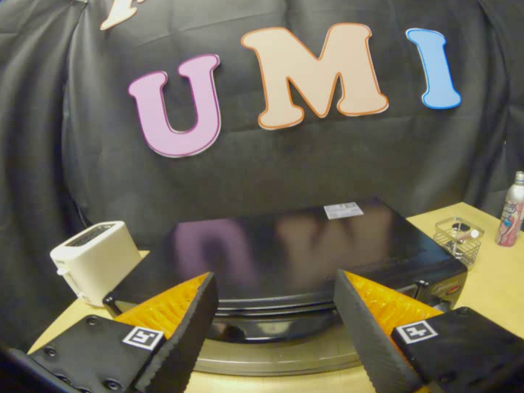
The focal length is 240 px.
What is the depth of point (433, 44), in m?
0.525
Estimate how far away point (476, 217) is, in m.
0.534
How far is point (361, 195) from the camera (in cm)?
66.2
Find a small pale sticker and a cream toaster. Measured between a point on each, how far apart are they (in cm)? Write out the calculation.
Small pale sticker: pixel (342, 210), depth ≈ 32.9 cm
Cream toaster: pixel (91, 259), depth ≈ 33.8 cm
Offset in the image plane ≈ 47.3 cm
Depth offset = 33.8 − 32.9 = 0.9 cm
Total distance = √(offset in the image plane² + depth offset²) = √(47.3² + 0.9²) = 47.3 cm
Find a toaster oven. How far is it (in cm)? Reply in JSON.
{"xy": [279, 253], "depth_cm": 23.4}
